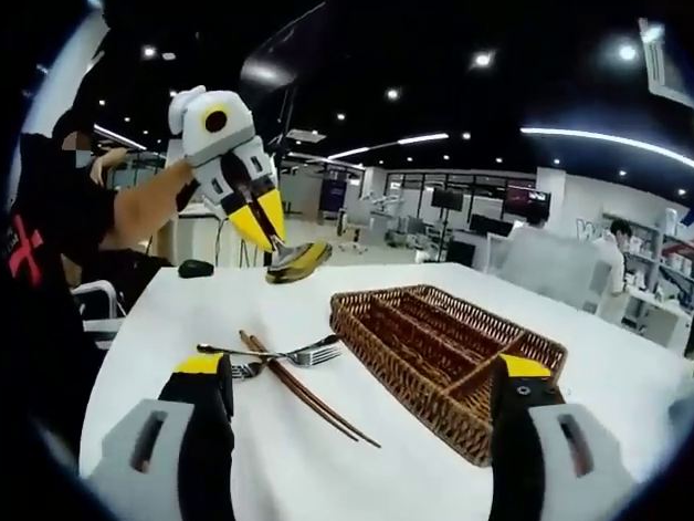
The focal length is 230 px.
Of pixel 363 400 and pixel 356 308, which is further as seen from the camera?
pixel 356 308

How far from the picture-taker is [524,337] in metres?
0.298

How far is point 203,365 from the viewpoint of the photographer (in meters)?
0.084

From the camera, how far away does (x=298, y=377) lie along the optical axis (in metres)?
0.261

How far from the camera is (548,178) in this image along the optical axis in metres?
3.146

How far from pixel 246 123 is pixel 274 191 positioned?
0.270ft

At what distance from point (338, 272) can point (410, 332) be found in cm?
39.2

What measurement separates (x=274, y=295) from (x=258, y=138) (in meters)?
0.345

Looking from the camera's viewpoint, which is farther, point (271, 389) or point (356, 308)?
point (356, 308)

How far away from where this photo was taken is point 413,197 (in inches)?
217.05

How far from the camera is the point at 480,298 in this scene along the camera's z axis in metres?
0.610

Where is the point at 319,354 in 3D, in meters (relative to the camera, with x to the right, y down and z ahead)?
(-0.037, 0.126, 0.296)

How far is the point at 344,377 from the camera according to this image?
0.274 metres

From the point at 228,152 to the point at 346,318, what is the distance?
0.268m

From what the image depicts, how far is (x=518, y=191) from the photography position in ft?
7.282

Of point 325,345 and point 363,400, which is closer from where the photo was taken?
point 363,400

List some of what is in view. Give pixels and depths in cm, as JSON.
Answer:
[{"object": "wicker tray", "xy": [441, 351], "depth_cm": 28.2}]

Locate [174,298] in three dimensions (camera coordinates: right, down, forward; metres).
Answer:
(-0.347, 0.077, 0.370)
